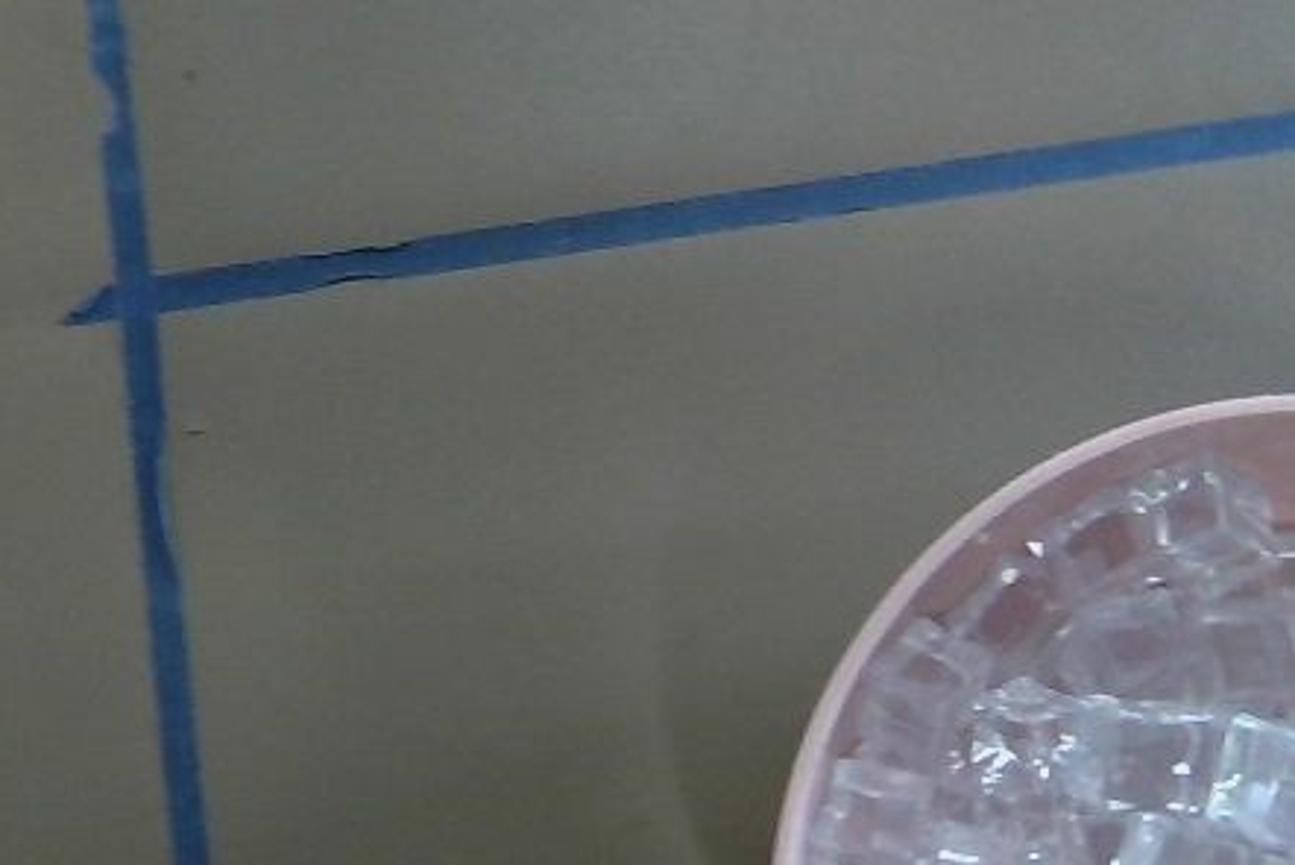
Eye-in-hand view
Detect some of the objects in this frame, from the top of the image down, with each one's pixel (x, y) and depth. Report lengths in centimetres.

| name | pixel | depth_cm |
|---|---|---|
| clear plastic cube | [1106, 538] | 30.0 |
| clear plastic cube | [1012, 611] | 31.1 |
| clear plastic cube | [1129, 643] | 30.2 |
| clear plastic cube | [915, 696] | 30.6 |
| clear plastic cube | [1161, 757] | 29.2 |

